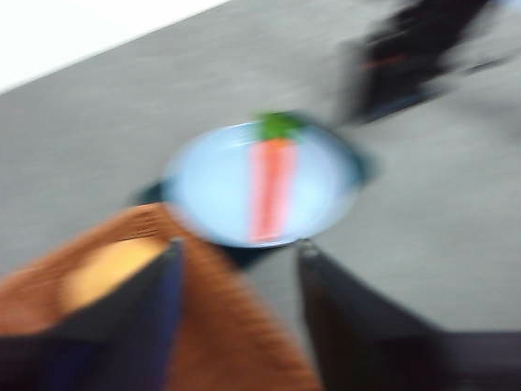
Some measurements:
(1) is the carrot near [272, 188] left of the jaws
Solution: no
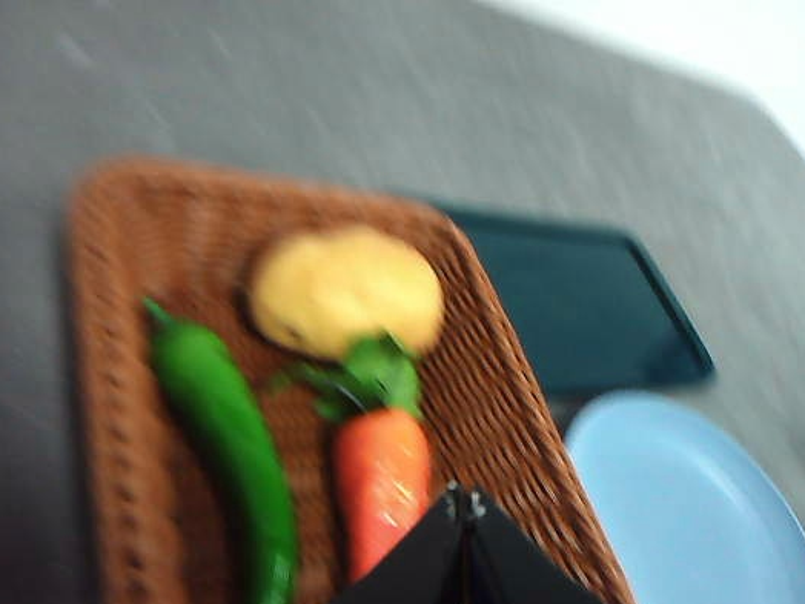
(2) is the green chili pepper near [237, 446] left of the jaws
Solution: yes
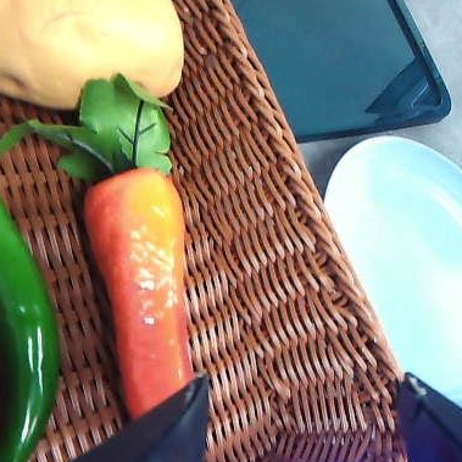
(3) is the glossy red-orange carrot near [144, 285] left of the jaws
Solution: yes
